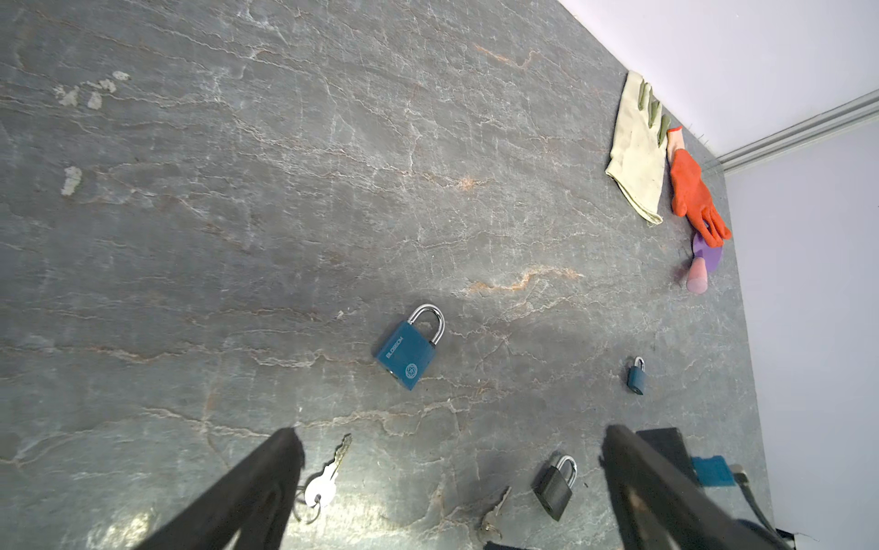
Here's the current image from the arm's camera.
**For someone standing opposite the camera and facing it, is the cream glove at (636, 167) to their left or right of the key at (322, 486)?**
Left

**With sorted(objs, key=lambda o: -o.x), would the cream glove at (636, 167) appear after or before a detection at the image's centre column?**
Before

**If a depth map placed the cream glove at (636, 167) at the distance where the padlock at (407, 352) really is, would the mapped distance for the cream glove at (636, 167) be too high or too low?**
Too low

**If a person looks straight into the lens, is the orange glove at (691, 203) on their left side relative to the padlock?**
Yes

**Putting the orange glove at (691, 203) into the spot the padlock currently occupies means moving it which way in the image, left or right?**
Left

